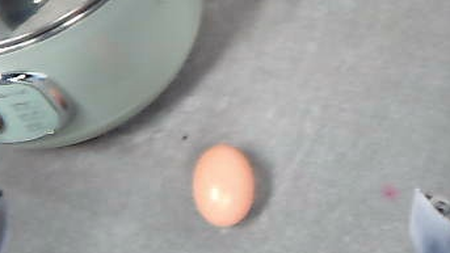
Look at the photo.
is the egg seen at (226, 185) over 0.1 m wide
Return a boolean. False
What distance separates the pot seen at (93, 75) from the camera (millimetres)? Roughly 404 mm
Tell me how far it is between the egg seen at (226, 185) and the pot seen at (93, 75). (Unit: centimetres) Roughly 11.7 cm
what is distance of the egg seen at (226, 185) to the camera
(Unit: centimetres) Roughly 39.8 cm
